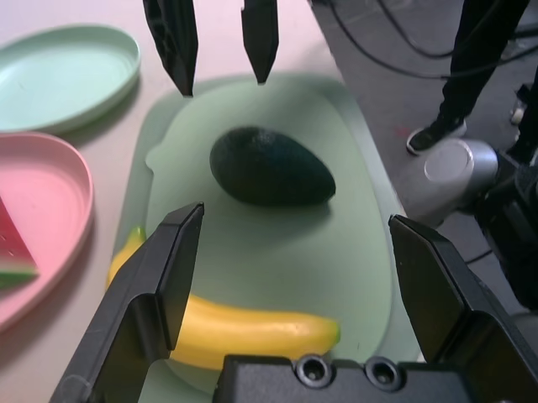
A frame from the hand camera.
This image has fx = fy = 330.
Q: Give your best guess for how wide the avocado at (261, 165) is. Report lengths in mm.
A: Approximately 56 mm
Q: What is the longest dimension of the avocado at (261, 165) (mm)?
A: Approximately 84 mm
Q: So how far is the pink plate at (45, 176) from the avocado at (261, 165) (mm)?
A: Approximately 210 mm
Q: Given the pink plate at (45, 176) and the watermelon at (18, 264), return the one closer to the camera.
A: The watermelon
